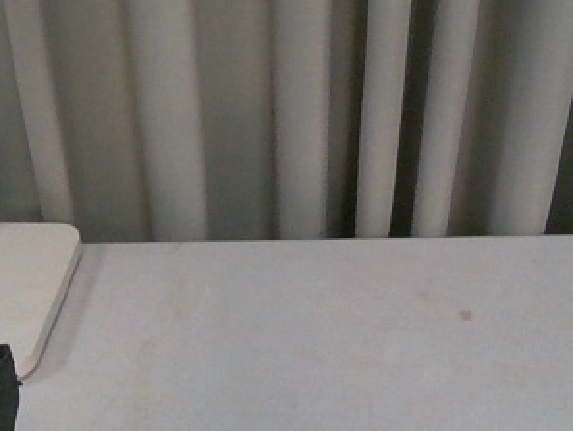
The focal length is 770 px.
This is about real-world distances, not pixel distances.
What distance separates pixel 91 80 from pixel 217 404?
27.9cm

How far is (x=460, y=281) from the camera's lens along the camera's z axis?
0.571m

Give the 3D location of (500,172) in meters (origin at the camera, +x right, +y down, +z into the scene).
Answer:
(0.170, -0.034, 0.619)

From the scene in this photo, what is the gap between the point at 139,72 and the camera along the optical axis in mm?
573

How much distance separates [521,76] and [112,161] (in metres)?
0.329

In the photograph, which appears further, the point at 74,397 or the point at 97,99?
the point at 97,99

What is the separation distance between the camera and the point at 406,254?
60.1 cm

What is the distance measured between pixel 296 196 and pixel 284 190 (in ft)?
0.036

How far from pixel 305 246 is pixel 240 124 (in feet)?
0.362

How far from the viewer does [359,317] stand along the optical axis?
0.532 meters

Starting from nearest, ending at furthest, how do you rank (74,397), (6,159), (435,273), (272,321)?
(74,397), (272,321), (435,273), (6,159)

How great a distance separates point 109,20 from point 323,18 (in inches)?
6.29

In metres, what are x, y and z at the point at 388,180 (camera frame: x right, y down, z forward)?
(0.081, -0.028, 0.617)

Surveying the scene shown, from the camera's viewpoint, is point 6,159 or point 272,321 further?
point 6,159

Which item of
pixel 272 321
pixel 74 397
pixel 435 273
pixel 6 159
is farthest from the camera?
pixel 6 159

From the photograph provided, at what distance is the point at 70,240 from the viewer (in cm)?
56.7

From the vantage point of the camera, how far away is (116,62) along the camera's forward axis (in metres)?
0.584

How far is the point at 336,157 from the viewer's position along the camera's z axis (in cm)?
62.9

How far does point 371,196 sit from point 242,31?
0.167 metres

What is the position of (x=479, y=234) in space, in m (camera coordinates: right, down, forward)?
(0.163, 0.016, 0.662)

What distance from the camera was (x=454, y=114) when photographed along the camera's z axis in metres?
0.584

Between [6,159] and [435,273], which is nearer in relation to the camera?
[435,273]

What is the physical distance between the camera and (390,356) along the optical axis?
49.7 cm
